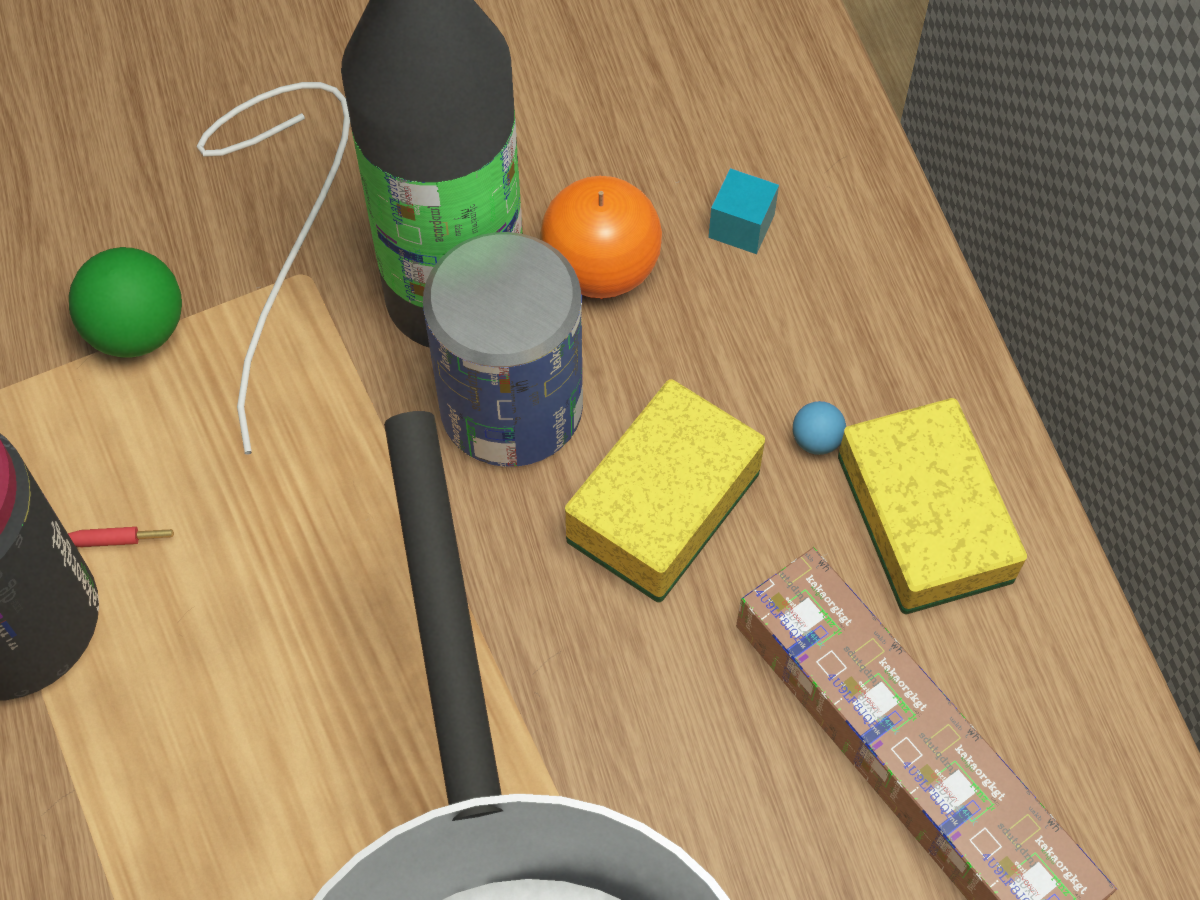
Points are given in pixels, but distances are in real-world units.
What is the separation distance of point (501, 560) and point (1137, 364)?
20.65 inches

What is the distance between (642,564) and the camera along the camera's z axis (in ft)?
2.849

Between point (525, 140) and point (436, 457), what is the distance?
306 mm

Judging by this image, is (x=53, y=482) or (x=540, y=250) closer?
(x=540, y=250)

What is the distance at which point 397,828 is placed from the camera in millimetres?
727

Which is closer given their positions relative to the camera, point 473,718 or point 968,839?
point 473,718

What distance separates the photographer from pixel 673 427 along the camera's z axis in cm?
89.7

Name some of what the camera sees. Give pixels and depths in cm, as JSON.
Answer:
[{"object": "plug", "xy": [115, 536], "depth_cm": 90.3}, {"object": "sponge", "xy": [664, 490], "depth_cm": 88.1}]

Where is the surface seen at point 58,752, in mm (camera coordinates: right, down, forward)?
(-255, 143, 861)

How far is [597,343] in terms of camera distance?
96.5 cm

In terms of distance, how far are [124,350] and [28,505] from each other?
0.557 feet

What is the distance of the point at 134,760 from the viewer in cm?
85.9

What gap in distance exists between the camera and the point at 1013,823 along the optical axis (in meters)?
0.809

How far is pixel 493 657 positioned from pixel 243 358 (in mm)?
216

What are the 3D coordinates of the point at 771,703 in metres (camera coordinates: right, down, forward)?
(0.082, 0.121, 0.872)

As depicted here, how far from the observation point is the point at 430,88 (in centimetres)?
78.4

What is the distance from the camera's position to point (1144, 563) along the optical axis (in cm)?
129.2

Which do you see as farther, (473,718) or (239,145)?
(239,145)
